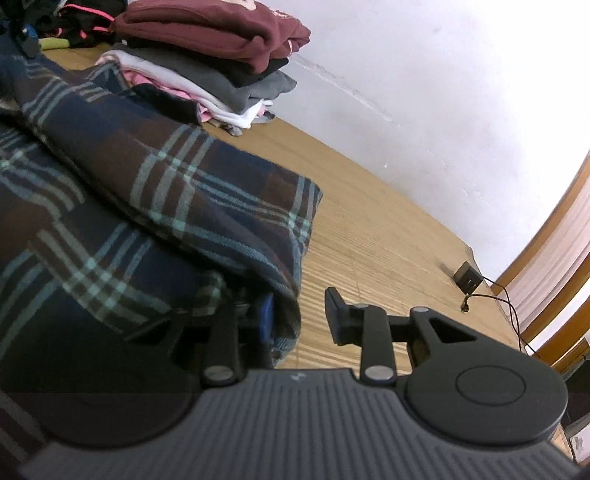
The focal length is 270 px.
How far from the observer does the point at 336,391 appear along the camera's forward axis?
55 millimetres

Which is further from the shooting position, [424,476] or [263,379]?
[263,379]

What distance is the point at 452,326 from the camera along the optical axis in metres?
0.08

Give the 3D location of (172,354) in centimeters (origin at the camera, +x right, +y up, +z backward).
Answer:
(-3.5, -2.7, -6.5)

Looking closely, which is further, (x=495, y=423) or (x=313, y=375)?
(x=313, y=375)

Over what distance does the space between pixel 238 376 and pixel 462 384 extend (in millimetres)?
53

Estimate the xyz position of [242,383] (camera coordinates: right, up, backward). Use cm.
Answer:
(-1.4, -3.0, -5.8)

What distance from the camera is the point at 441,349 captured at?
0.07 m

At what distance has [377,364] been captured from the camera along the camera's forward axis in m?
0.06

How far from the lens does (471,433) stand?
0.04m

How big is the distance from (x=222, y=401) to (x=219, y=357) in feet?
0.05

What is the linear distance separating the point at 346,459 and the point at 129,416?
0.04 metres

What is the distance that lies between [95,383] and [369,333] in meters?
0.08

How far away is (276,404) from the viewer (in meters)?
0.05

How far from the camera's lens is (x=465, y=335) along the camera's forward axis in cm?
7.4

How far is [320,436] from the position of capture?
4.3 centimetres

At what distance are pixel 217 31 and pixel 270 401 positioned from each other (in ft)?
1.31

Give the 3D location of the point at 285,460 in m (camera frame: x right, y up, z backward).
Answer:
(-0.003, -0.036, -0.038)

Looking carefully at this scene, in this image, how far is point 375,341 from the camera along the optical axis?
7.6 cm

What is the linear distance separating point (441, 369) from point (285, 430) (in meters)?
0.04
